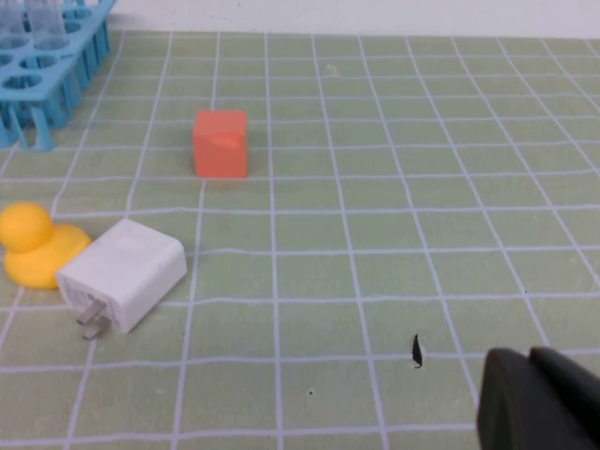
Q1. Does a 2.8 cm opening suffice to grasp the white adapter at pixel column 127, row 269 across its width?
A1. No.

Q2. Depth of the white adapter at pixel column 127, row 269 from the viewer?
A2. 31.5 cm.

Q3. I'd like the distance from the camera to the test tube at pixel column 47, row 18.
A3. 47.5 cm.

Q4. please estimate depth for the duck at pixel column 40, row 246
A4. 33.1 cm.

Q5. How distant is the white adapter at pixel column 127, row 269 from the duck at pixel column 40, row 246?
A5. 5.8 cm.

